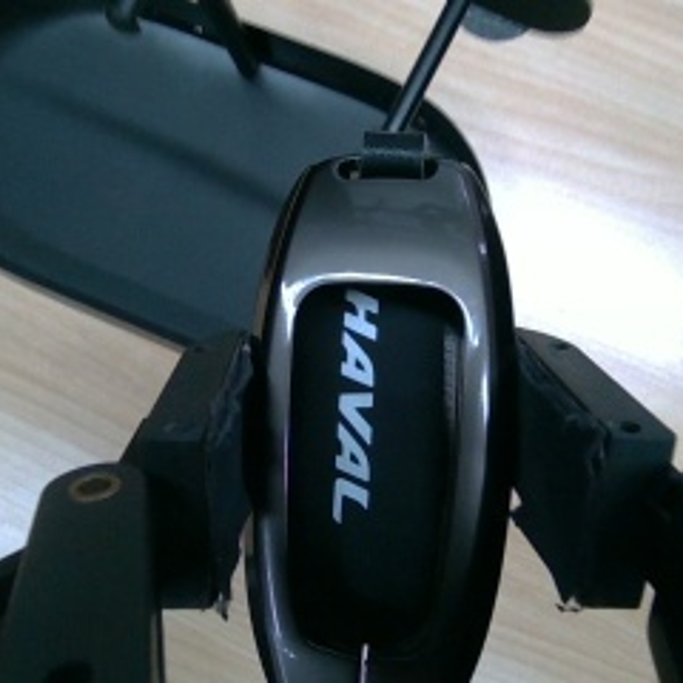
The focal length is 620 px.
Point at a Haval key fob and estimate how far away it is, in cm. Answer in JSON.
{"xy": [385, 320], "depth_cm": 8.3}
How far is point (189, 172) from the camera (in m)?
0.32
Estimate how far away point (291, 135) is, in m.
0.32
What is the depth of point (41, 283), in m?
0.33
